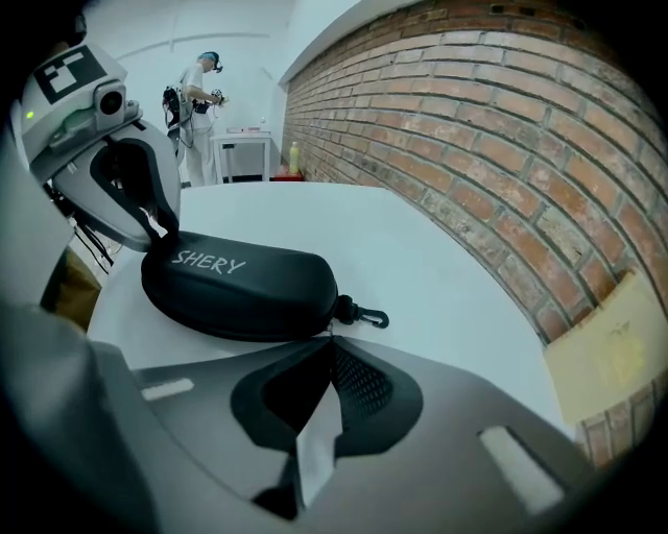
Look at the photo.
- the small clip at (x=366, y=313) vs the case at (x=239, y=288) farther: The small clip
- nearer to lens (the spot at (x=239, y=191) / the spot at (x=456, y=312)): The spot at (x=456, y=312)
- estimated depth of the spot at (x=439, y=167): 0.309 metres
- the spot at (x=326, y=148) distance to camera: 0.789 metres
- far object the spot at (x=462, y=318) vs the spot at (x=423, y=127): The spot at (x=423, y=127)
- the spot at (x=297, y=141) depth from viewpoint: 1.212 metres
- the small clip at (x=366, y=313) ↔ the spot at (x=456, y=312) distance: 0.128 metres
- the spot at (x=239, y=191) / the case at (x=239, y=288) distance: 0.291 metres
